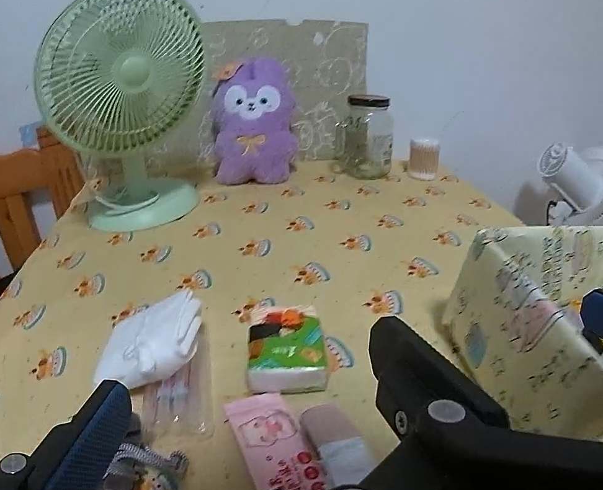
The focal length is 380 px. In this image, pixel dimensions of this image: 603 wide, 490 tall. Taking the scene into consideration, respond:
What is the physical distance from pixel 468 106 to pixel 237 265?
2.063 feet

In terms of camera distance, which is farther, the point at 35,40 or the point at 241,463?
the point at 35,40

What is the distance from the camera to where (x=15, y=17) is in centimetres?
46.6

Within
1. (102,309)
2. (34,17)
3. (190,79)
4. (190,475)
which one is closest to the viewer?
(190,475)

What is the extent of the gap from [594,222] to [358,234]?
598 millimetres

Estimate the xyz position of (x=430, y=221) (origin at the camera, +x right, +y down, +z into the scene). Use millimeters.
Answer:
(173, -34, 493)

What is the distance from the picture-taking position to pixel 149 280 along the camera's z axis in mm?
371

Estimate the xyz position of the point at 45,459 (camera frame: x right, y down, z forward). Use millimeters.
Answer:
(-57, 47, 61)

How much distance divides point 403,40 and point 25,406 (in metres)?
0.789

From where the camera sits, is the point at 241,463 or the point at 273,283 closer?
the point at 241,463

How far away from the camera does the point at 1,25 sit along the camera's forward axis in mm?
463

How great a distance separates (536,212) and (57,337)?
1057 millimetres

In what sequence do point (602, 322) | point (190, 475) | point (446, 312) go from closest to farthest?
point (602, 322)
point (190, 475)
point (446, 312)

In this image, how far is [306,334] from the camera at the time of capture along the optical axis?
26.3cm

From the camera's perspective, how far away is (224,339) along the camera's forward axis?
0.970 ft

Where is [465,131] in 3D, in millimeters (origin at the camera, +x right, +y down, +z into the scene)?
(357, -251, 755)

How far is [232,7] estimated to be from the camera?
0.570 meters

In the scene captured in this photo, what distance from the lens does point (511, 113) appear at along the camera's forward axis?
750 mm

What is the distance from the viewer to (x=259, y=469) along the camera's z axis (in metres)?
0.185

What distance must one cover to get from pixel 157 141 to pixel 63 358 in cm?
29.0

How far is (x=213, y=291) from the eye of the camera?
35.2 centimetres

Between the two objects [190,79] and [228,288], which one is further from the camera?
[190,79]

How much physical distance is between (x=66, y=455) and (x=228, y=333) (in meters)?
0.239
